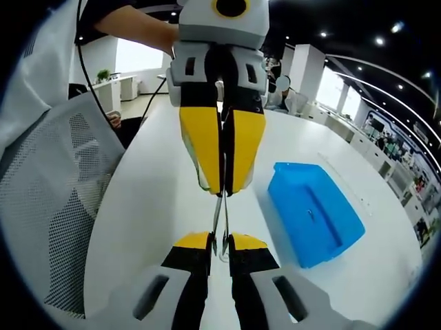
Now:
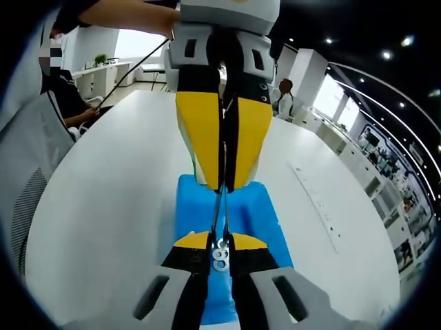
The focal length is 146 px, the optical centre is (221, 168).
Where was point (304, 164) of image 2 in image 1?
[329, 154]
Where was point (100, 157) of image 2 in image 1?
[169, 159]
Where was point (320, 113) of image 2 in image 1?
[324, 106]
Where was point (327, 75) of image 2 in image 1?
[326, 67]
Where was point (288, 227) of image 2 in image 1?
hidden
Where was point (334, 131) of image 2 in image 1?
[340, 122]
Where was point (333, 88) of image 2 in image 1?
[333, 79]
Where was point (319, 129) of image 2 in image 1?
[326, 122]
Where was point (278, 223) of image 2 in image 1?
[338, 189]
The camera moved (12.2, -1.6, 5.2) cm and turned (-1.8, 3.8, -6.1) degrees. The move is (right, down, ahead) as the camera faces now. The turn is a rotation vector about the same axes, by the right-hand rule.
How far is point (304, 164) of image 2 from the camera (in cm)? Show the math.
In image 1: (329, 154)
Lens distortion: too large to triangulate
Depth by eye ~ 43.1 cm
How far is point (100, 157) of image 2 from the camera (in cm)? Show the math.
In image 1: (169, 159)
Lens distortion: too large to triangulate
Depth by eye ~ 21.4 cm
